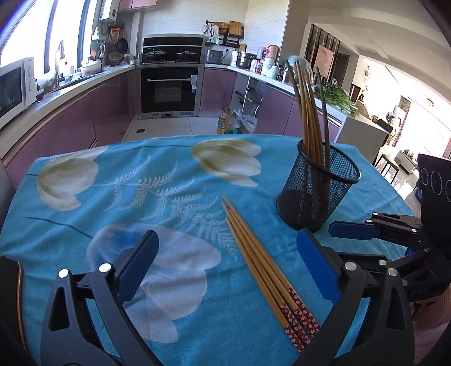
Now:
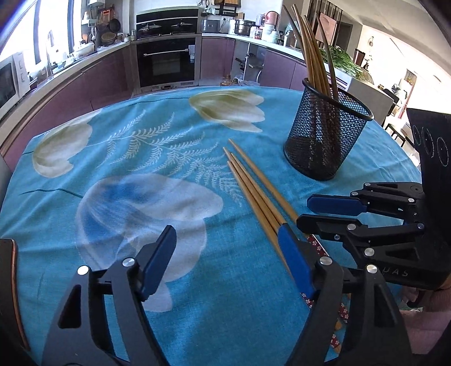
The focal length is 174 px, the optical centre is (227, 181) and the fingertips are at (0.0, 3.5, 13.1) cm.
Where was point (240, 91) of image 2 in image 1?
[239, 140]
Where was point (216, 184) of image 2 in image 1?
[215, 239]
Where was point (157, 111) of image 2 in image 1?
[161, 158]
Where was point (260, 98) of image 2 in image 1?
[257, 147]
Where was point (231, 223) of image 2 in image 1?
[228, 274]
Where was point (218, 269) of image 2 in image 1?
[216, 311]
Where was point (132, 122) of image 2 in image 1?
[138, 168]
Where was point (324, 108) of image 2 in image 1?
[315, 172]
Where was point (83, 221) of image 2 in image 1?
[94, 261]
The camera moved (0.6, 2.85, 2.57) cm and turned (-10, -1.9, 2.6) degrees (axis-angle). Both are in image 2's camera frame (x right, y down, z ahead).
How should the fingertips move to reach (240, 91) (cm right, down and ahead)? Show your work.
Match in image 1: (239, 140)
Lens distortion: too large to triangulate
Depth by eye ≈ 29.2 cm
Right of the camera ≈ 2.5 cm
Down from the camera ≈ -16.9 cm
Offset = (right, down, depth) - fingertips = (2.5, -16.9, 29.2) - (0.0, 3.5, 13.1) = (2.5, -20.4, 16.1) cm
Would closing now pinch that exact spot? no
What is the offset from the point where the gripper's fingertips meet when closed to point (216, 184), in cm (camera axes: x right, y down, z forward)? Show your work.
Match in image 1: (215, 239)
Lens distortion: too large to triangulate
Depth by eye ≈ 16.9 cm
Right of the camera = (x - centre x) · depth / focal length = (216 - 227) · 16.9 / 174 = -1.1 cm
Down from the camera = (y - centre y) · depth / focal length = (184 - 181) · 16.9 / 174 = 0.3 cm
Offset = (right, down, depth) - fingertips = (-1.1, 0.3, 16.9) - (0.0, 3.5, 13.1) = (-1.1, -3.2, 3.8) cm
Would closing now pinch that exact spot? no
